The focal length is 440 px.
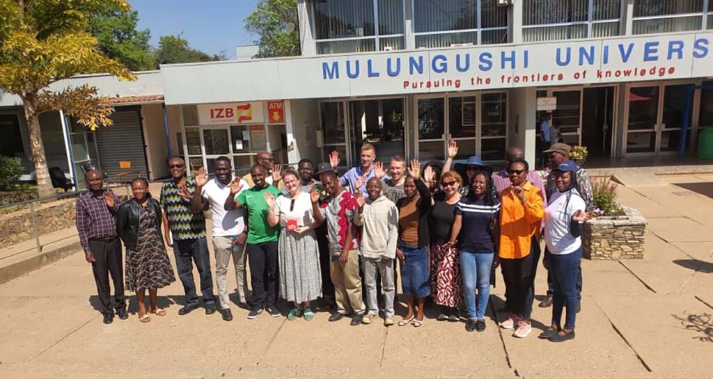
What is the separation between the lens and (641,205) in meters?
8.77

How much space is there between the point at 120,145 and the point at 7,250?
327 inches

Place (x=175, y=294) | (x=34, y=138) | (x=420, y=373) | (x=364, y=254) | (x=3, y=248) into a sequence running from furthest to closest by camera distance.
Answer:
(x=34, y=138)
(x=3, y=248)
(x=175, y=294)
(x=364, y=254)
(x=420, y=373)

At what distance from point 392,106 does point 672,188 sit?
8.23 meters

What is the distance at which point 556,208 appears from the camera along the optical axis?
148 inches

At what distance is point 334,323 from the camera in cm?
457

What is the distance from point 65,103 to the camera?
9711 mm

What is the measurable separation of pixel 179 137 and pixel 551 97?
40.8 feet

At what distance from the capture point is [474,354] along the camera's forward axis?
3.85 metres

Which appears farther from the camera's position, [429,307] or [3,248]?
[3,248]

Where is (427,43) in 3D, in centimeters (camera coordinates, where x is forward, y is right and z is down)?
(1380, 221, -453)

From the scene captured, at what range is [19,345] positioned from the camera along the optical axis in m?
4.53

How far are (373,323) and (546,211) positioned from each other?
1988 mm

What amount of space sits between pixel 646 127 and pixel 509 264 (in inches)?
500

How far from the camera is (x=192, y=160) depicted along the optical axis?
14008 millimetres

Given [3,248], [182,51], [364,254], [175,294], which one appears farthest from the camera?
[182,51]

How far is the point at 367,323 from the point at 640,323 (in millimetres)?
2613

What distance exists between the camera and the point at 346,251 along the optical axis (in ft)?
14.1

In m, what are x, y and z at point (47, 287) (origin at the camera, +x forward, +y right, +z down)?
(6.20, -4.30, 1.37)

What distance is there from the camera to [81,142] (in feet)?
45.3

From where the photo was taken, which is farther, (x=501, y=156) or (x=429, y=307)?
(x=501, y=156)

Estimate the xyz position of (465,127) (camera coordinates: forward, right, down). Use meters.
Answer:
(14.79, 3.62, -2.06)

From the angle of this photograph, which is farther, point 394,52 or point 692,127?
point 692,127
